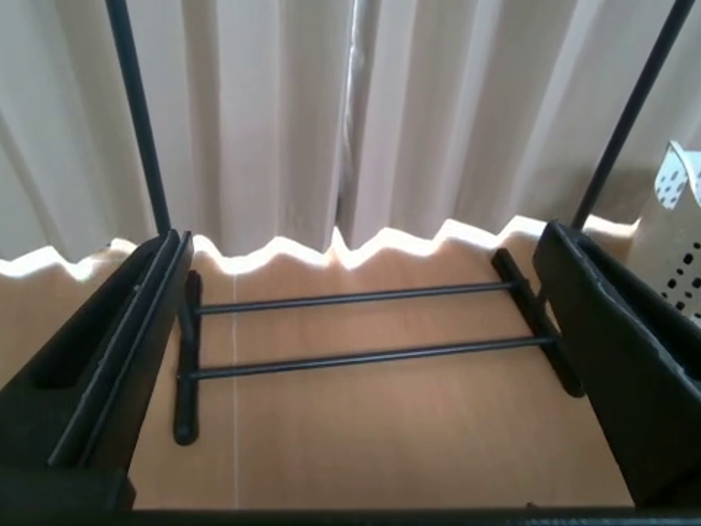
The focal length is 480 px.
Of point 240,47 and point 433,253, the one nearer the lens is point 240,47.
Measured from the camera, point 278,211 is 45 in away.
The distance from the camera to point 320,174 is 41 in.
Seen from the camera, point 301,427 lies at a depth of 34 in.
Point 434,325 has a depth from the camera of 42 in.
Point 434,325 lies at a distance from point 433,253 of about 10 in.
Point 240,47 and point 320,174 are 12 in apart.
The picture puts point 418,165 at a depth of 43 in.
